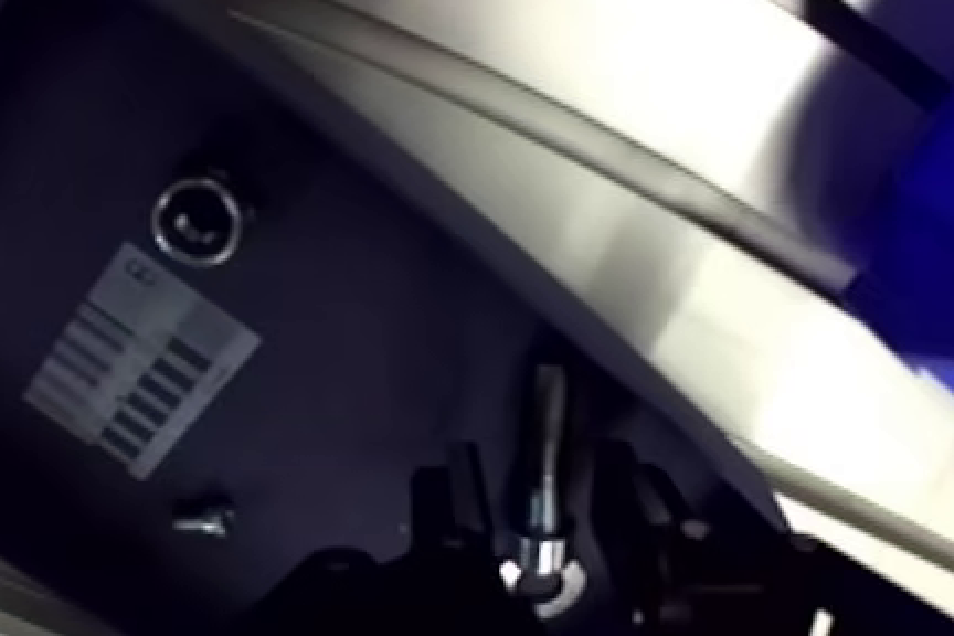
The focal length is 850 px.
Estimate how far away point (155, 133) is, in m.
0.157
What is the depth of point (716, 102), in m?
0.156
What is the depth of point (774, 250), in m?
0.177
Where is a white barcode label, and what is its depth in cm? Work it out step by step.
Pixel: (153, 347)
Opposite edges: (74, 318), (202, 412)
Size in the image = √((202 − 74)² + (412 − 318)²) = 159 px
Actual size ≈ 3.6 cm
Depth = focal length × actual size ÷ size in the image = 850 × 3.6 ÷ 159 = 19.2 cm
